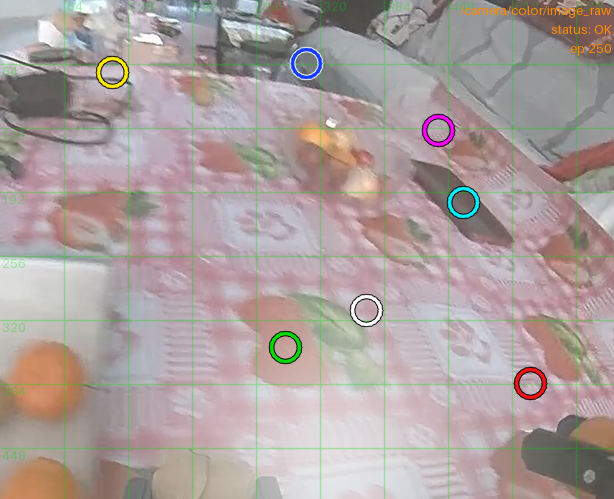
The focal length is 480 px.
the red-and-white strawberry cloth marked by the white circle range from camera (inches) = 13
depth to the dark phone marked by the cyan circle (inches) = 21
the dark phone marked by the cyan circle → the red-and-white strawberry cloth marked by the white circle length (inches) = 11
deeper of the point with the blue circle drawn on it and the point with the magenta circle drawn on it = point with the blue circle drawn on it
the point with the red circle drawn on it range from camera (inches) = 13
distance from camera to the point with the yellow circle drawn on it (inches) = 24
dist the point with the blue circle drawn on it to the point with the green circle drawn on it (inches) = 105
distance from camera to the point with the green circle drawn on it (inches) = 11
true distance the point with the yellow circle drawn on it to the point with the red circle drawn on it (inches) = 25
